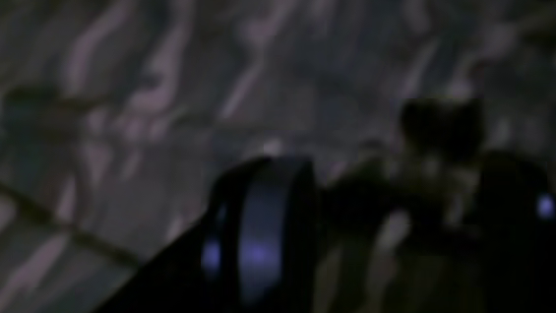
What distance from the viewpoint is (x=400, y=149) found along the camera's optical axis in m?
0.269

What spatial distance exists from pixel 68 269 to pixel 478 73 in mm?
215

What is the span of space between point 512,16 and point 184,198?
19.3 cm

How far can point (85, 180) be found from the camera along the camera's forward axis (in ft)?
0.890

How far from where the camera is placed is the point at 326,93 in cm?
27.6

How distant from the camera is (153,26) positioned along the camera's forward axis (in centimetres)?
28.6

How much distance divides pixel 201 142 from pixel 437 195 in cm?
11.8

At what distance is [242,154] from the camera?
271 mm

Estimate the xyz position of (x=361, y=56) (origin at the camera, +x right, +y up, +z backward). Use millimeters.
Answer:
(43, 50, -274)

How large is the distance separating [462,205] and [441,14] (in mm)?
97

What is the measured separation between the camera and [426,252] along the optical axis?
0.852 feet

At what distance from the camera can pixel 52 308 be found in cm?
25.4

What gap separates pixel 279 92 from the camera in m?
0.279

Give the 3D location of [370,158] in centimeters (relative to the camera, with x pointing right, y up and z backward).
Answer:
(4.7, -0.1, -26.9)

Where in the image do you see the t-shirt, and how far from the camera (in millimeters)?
(55,42), 285 millimeters
